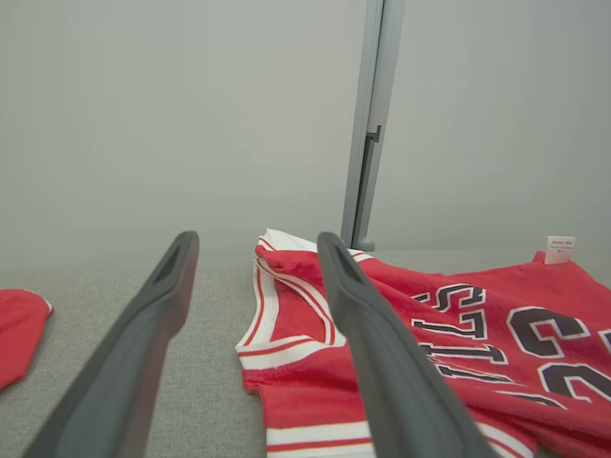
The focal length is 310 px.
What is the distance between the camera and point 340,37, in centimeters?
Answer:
57.3 centimeters from the camera.
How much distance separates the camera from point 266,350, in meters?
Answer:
It's about 0.247 meters away.
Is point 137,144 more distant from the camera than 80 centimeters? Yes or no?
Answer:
no
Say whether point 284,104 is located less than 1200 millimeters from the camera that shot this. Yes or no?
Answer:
yes
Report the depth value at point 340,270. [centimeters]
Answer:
About 9.1 centimeters from the camera.
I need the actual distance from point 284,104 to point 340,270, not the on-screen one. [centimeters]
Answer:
I get 57.3 centimeters.
